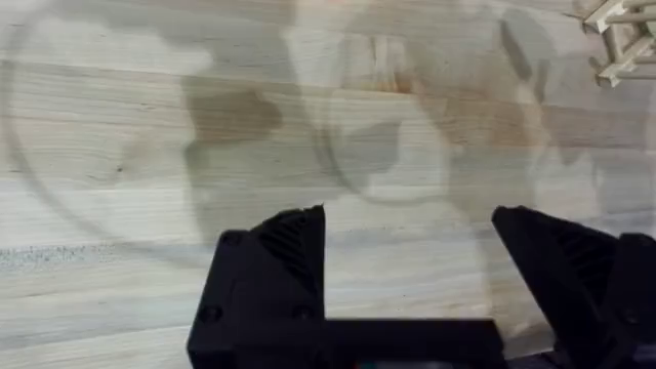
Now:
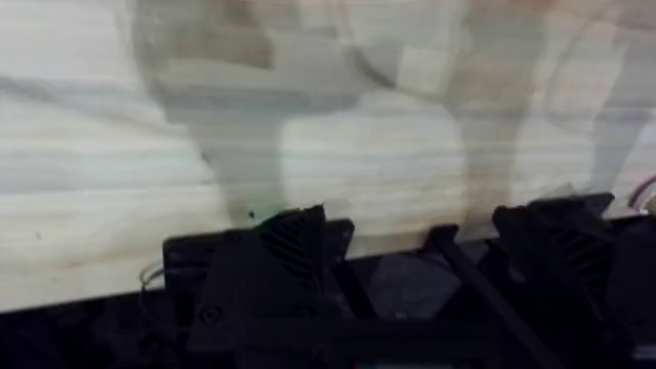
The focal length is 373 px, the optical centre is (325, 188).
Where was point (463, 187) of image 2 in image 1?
[488, 302]
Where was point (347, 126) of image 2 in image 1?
[368, 254]
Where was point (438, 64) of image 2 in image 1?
[438, 196]
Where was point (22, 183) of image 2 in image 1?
[100, 326]
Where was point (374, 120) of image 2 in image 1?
[391, 247]
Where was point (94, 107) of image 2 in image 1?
[163, 258]
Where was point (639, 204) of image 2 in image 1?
out of view
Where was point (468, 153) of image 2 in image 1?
[486, 268]
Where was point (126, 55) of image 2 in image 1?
[190, 218]
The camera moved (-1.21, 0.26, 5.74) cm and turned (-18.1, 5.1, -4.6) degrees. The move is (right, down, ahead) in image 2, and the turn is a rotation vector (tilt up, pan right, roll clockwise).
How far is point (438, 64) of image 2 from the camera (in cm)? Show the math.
Match in image 1: (438, 196)
Lens distortion: small
Without the rotation = (438, 196) rotated by (18.1, -5.1, 4.6) degrees = (410, 84)
Parallax in x = 410 − 438 = -28 px
Pixels from centre = 410 − 325 = 85 px
Depth = (focal length × move right − pixels from centre × move ahead) ÷ parallax = (373 × (-1.21) − 85 × 5.74) ÷ (-28) = (-451.33 − 487.9) ÷ (-28) = -939.23 ÷ (-28) = 33.5 cm
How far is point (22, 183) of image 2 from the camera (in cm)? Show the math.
Match in image 1: (100, 326)
Lens distortion: small
Without the rotation = (100, 326) rotated by (18.1, -5.1, 4.6) degrees = (61, 187)
Parallax in x = 61 − 22 = 39 px
Pixels from centre = 61 − 325 = -264 px
Depth = (focal length × move right − pixels from centre × move ahead) ÷ parallax = (373 × (-1.21) − (-264) × 5.74) ÷ 39 = (-451.33 − (-1515.36)) ÷ 39 = 1064.03 ÷ 39 = 27.3 cm
